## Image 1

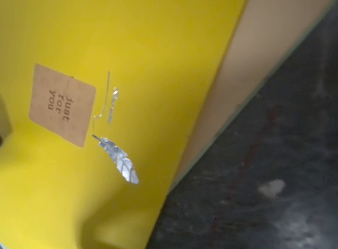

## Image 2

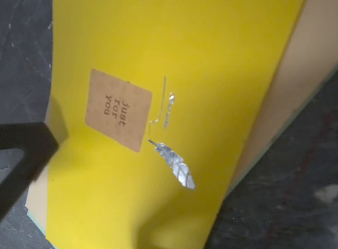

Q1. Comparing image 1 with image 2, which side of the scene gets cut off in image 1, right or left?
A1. left

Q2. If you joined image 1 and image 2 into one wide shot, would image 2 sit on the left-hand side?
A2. yes

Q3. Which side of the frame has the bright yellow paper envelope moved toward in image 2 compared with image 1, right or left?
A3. right

